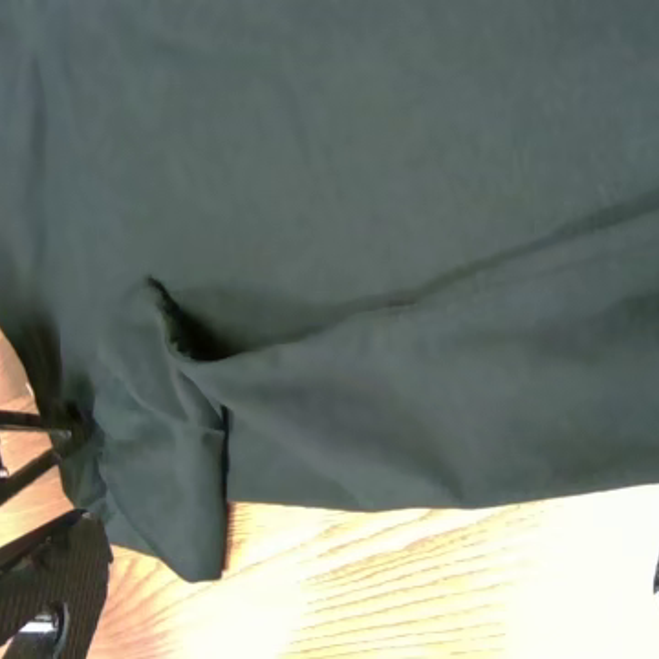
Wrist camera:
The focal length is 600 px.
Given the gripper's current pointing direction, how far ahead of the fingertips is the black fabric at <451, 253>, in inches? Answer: About 7.4 in.
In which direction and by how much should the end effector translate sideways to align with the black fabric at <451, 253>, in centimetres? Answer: 3.0 cm to the right.
